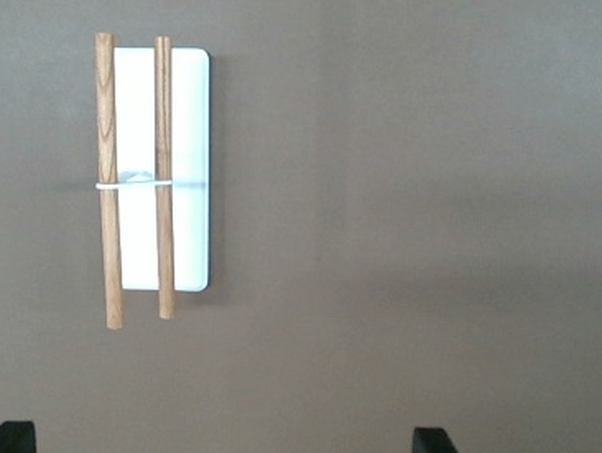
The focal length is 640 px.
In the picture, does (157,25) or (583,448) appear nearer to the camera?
(157,25)

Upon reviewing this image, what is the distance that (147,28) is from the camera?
61.3 cm

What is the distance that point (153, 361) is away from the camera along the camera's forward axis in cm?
66.8

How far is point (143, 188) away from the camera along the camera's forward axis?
0.602 metres

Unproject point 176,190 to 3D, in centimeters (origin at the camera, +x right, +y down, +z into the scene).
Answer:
(-12.4, -3.6, 63.0)

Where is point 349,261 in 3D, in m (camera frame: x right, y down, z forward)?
(0.048, 0.035, 0.654)

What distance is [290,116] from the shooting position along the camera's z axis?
63.0 centimetres

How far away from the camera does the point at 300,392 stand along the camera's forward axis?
677 millimetres

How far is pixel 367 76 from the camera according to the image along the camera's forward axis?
625 millimetres

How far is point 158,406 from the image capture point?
0.676 metres

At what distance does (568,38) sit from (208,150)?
36.4cm

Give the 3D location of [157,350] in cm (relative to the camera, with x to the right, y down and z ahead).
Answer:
(-15.3, 13.0, 66.6)

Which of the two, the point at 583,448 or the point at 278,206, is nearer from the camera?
the point at 278,206

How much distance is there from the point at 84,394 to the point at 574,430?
0.522 metres

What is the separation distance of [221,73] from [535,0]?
30.8 centimetres

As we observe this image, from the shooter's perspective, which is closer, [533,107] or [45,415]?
[533,107]

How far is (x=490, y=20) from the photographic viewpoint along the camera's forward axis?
2.031 ft

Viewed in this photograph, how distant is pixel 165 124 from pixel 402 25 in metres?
0.251

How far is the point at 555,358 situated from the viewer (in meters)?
0.675

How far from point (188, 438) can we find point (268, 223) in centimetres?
25.2

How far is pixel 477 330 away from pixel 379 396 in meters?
0.123
